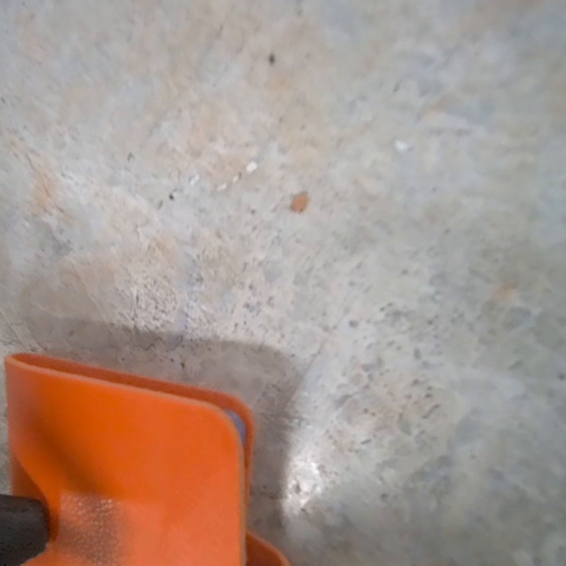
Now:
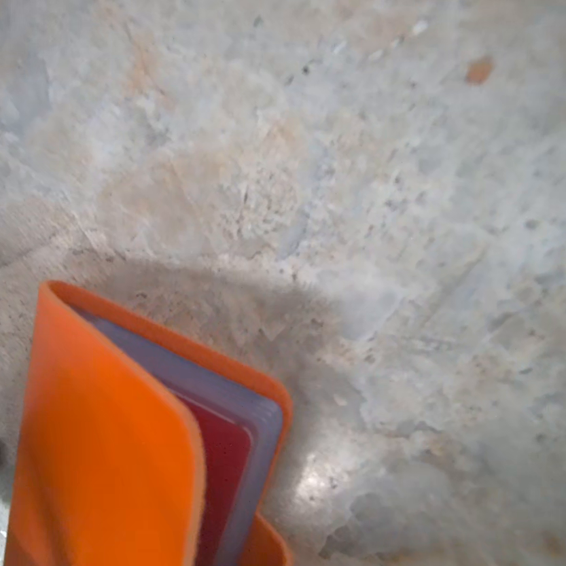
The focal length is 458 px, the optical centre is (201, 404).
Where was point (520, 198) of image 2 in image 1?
[343, 303]
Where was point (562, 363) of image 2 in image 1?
[391, 435]
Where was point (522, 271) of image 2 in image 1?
[352, 361]
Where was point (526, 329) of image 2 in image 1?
[361, 408]
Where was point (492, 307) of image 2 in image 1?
[334, 390]
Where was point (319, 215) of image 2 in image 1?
[195, 314]
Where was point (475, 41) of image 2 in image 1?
[293, 179]
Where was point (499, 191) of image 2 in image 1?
[327, 296]
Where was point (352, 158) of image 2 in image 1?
[216, 268]
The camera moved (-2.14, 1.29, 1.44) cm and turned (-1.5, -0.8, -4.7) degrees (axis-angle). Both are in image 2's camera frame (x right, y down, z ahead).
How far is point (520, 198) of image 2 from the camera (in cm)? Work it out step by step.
Same point in image 1: (343, 303)
Lens distortion: small, but non-square pixels can throw off triangulation
Estimated depth: about 7.4 cm
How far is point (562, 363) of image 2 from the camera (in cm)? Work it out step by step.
Same point in image 1: (391, 435)
Lens distortion: small
Without the rotation = (391, 435) rotated by (1.5, 0.8, 4.7) degrees = (395, 439)
Shift in x = 395 - 562 = -167 px
Pixels from centre = 395 - 201 = 194 px
Depth = (focal length * move right - pixels from centre * move ahead) / shift = (458 * (-2.14) - 194 * 1.44) / (-167) = (-980.12 - 279.36) / (-167) = -1259.48 / (-167) = 7.5 cm
